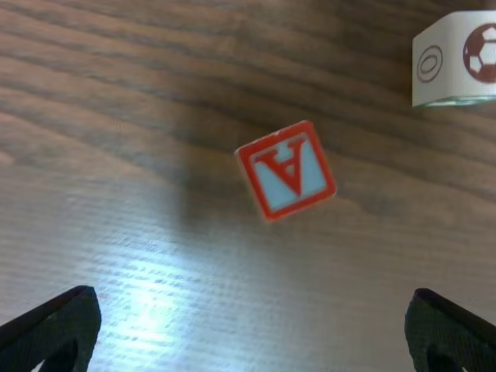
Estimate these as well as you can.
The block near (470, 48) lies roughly 12.1 cm from the fingertips.
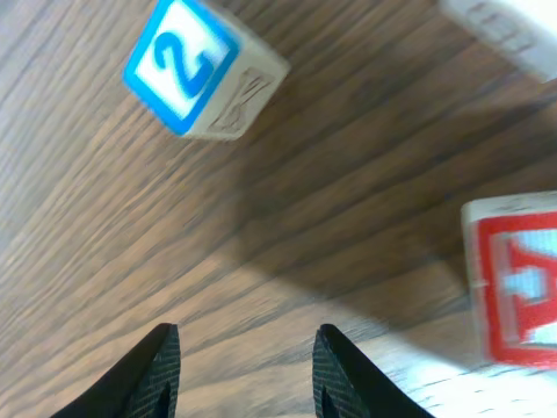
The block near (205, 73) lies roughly 6.9 cm from the fingertips.
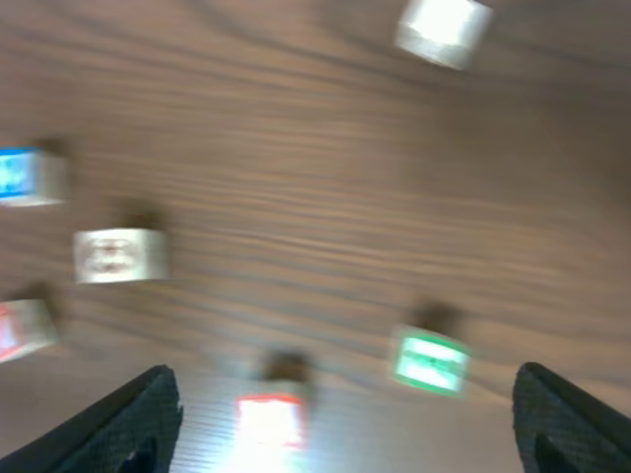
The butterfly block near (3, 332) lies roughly 24.8 cm from the fingertips.
